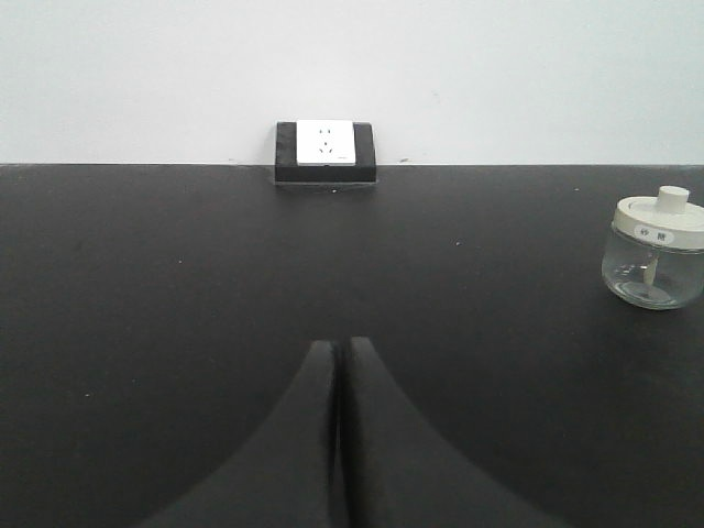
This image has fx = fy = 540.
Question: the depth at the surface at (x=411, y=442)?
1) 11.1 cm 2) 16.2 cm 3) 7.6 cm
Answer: 3

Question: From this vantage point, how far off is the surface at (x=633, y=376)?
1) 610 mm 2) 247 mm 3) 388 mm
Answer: 3

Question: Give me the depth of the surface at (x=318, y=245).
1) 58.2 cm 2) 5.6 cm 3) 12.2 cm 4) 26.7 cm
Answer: 1

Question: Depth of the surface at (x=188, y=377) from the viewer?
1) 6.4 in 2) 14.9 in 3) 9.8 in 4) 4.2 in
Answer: 2

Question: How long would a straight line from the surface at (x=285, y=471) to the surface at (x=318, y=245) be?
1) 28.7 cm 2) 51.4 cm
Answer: 2

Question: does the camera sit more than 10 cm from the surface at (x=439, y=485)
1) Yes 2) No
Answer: 2

